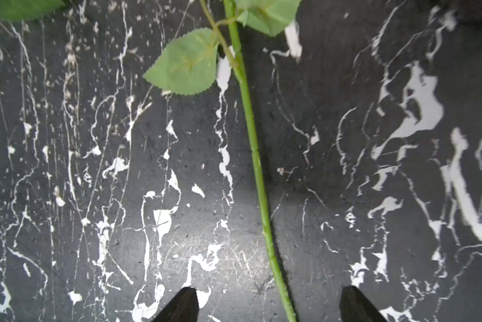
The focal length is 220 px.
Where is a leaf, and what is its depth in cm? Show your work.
Location: (183, 72)
Edge pixels: (169, 91), (213, 33)
Size in the image = √((213 − 169)² + (91 − 33)²) = 73 px
Physical size ≈ 4.5 cm
Depth = focal length × physical size ÷ size in the image = 220 × 4.5 ÷ 73 = 13.6 cm
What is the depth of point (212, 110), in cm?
14.5
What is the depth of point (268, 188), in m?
0.149
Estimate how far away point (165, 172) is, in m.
0.153
